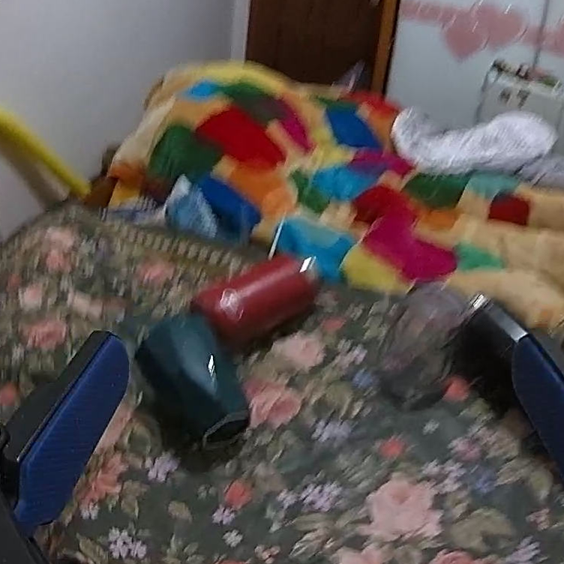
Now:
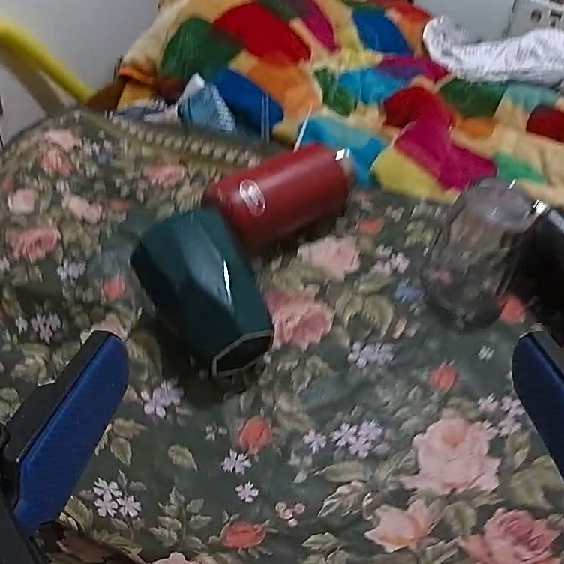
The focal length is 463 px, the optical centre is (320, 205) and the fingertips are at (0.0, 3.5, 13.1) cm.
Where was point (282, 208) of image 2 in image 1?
[257, 312]
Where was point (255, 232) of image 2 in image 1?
[235, 334]
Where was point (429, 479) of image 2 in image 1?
[381, 528]
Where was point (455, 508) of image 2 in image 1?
[403, 550]
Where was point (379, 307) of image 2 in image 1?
[340, 392]
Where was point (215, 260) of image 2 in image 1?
[203, 356]
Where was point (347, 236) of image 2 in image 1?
[314, 332]
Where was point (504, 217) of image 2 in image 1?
[443, 316]
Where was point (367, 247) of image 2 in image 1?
[331, 342]
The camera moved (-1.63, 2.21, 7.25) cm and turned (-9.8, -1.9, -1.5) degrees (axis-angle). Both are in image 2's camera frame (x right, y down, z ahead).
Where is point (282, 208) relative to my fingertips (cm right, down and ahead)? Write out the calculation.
Match in image 1: (257, 312)
Lens distortion: too large to triangulate
Estimated depth ~ 34.0 cm
Right of the camera = (x - centre x) * depth / focal length = (282 - 320) * 34.0 / 463 = -2.8 cm
Down from the camera = (y - centre y) * depth / focal length = (208 - 205) * 34.0 / 463 = 0.2 cm
Offset = (right, down, depth) - fingertips = (-2.8, 0.2, 34.0) - (0.0, 3.5, 13.1) = (-2.8, -3.3, 20.9) cm
Between the fingers? no
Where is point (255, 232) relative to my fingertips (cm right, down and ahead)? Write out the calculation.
Match in image 1: (235, 334)
Lens distortion: too large to triangulate
Estimated depth ~ 32.8 cm
Right of the camera = (x - centre x) * depth / focal length = (255 - 320) * 32.8 / 463 = -4.6 cm
Down from the camera = (y - centre y) * depth / focal length = (232 - 205) * 32.8 / 463 = 1.9 cm
Offset = (right, down, depth) - fingertips = (-4.6, 1.9, 32.8) - (0.0, 3.5, 13.1) = (-4.6, -1.6, 19.7) cm
Between the fingers? no
